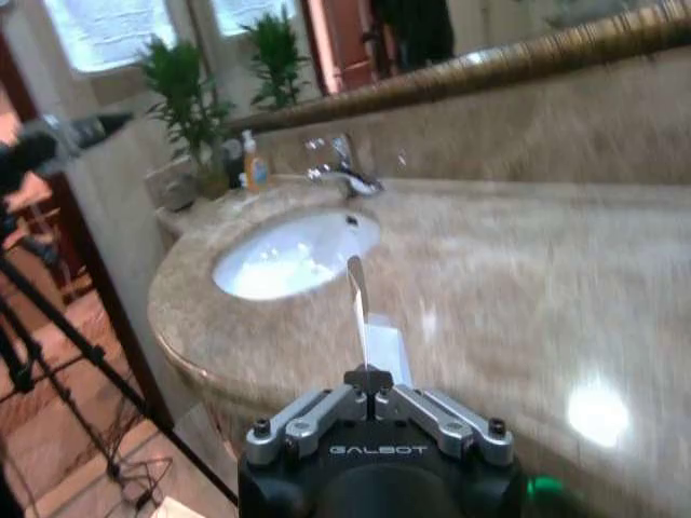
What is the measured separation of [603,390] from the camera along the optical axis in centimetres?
28.6

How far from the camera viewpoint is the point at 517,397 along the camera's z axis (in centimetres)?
30.4

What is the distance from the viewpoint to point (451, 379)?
1.123ft

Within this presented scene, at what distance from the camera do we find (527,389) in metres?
0.309

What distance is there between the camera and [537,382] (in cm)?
31.1

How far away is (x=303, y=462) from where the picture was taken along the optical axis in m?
0.122

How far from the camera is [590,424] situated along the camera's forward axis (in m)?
0.266

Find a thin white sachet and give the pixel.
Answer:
(367, 318)

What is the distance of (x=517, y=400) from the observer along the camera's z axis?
302mm
